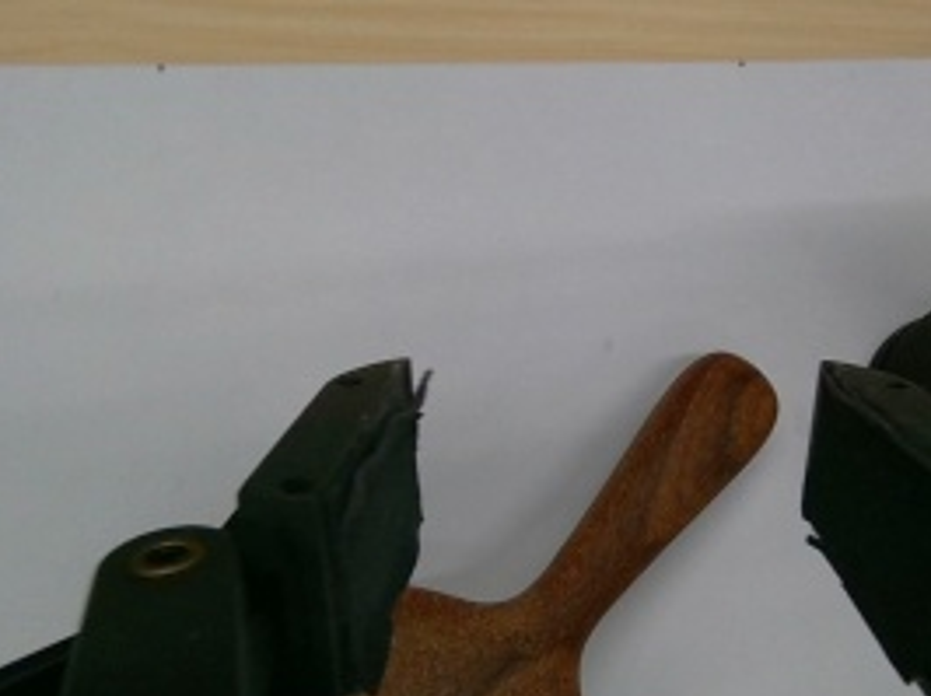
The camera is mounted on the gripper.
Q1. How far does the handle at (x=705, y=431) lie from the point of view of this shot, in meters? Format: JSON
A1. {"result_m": 0.200}

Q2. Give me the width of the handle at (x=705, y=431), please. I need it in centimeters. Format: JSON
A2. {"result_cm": 2.2}

